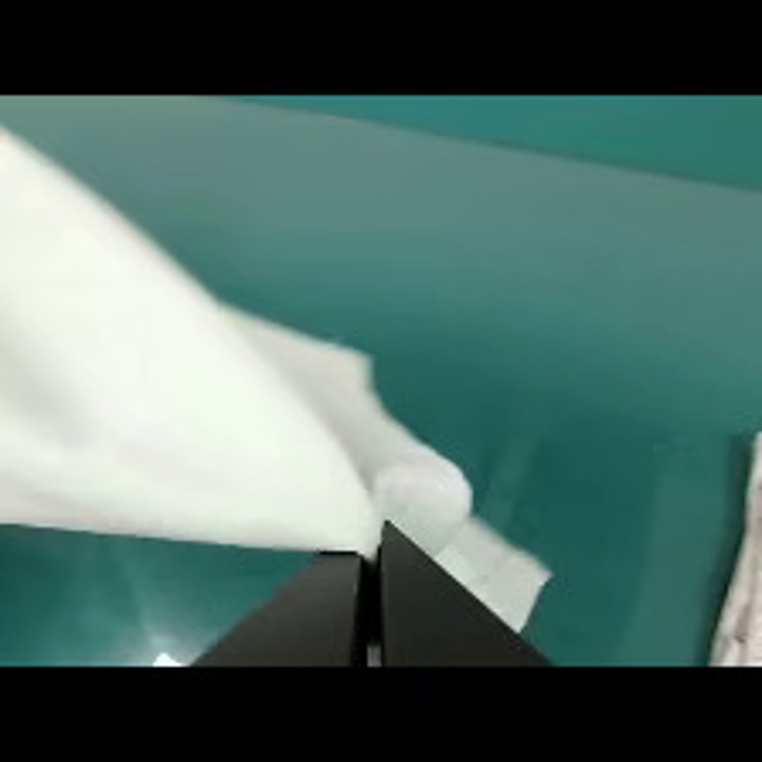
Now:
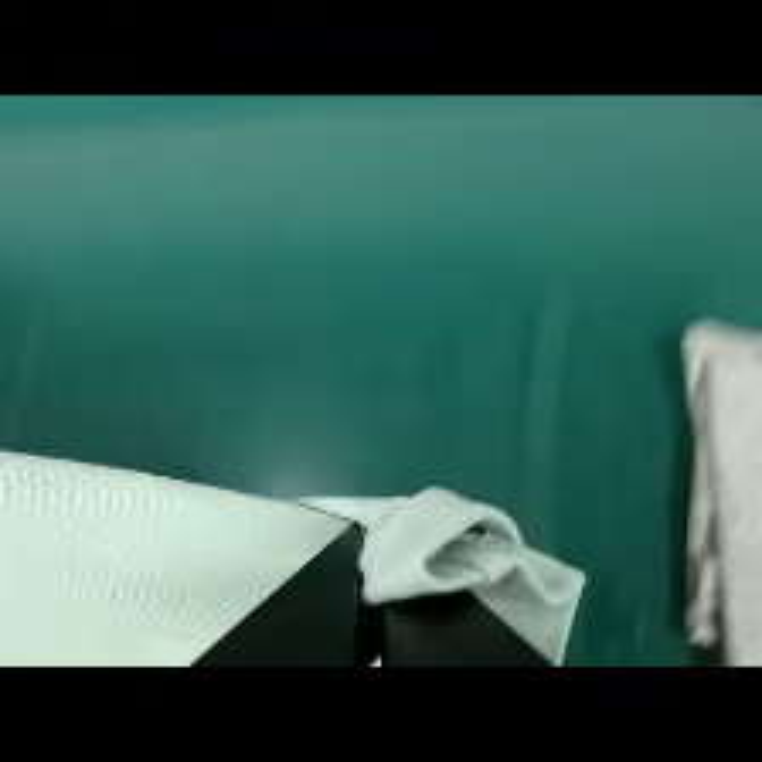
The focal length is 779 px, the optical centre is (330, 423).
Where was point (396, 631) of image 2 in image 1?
on the gripper
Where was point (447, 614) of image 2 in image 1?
on the gripper
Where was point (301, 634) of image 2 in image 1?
on the gripper
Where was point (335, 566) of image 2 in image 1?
on the gripper
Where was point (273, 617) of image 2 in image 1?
on the gripper
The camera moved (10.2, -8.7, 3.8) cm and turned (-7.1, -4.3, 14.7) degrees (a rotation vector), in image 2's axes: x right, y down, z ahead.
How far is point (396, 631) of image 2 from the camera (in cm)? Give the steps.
Same point in image 1: it moves with the camera, so can't triangulate
Estimated depth ≈ 11.6 cm
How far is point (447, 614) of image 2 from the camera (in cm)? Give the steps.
Same point in image 1: it moves with the camera, so can't triangulate
Estimated depth ≈ 11.9 cm
